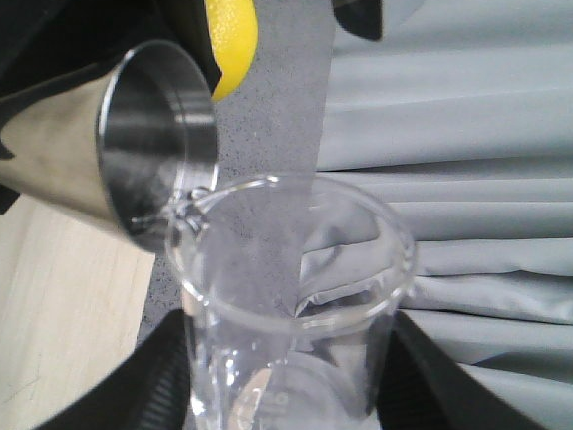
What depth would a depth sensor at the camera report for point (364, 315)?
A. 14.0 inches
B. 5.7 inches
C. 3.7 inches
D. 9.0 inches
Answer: C
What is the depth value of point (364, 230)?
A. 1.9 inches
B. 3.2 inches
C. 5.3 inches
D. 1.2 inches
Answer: C
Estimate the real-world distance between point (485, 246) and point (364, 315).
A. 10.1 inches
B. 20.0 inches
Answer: B
